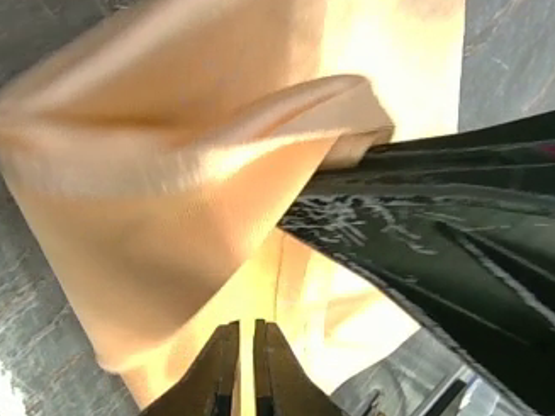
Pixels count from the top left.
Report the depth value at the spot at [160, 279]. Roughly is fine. Roughly 15 cm.
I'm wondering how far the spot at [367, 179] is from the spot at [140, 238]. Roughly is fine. 5 cm
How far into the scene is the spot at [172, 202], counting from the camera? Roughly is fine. Maybe 14 cm.
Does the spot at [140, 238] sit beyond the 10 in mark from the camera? no
